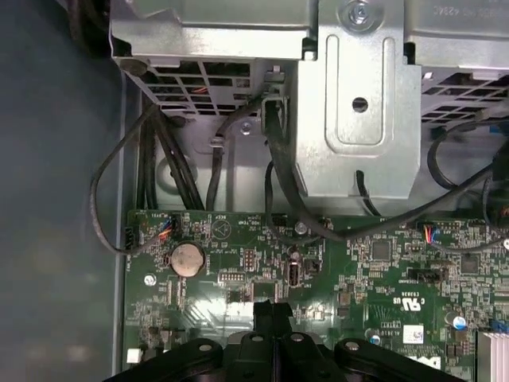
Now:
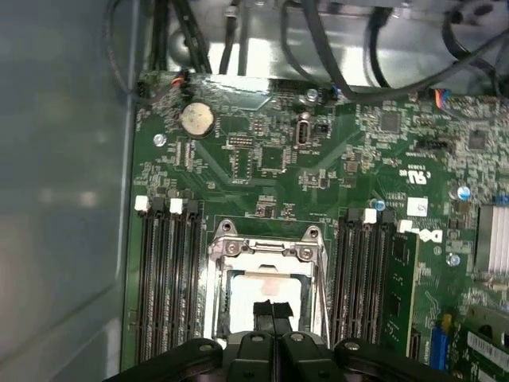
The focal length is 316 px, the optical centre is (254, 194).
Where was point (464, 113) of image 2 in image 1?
[454, 237]
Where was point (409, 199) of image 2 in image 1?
[405, 327]
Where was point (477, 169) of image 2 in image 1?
[472, 293]
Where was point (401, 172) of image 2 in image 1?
[395, 300]
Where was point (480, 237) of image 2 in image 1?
[479, 362]
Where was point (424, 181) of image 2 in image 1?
[418, 308]
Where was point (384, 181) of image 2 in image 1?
[378, 310]
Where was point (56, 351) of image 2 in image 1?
out of view
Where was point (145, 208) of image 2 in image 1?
[136, 361]
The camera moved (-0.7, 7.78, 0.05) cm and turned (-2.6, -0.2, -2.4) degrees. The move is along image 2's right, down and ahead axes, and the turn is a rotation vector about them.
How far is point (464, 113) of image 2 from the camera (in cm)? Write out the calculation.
Same point in image 1: (454, 237)
Lens distortion: small
Corrected for the turn = (454, 237) rotated by (2.6, 0.2, 2.4) degrees = (453, 231)
Disparity in y = 231 − 113 = 118 px
Pixels from centre = 231 − 194 = 37 px
Depth = (focal length × move down − pixels from centre × move ahead) / disparity = (316 × 7.78 − 37 × 0.05) / 118 = (2458.48 − 1.85) / 118 = 2456.63 / 118 = 20.8 cm
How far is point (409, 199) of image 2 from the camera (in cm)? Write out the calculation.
Same point in image 1: (405, 327)
Lens distortion: small
Corrected for the turn = (405, 327) rotated by (2.6, 0.2, 2.4) degrees = (398, 317)
Disparity in y = 317 − 199 = 118 px
Pixels from centre = 317 − 194 = 123 px
Depth = (focal length × move down − pixels from centre × move ahead) / disparity = (316 × 7.78 − 123 × 0.05) / 118 = (2458.48 − 6.15) / 118 = 2452.33 / 118 = 20.8 cm
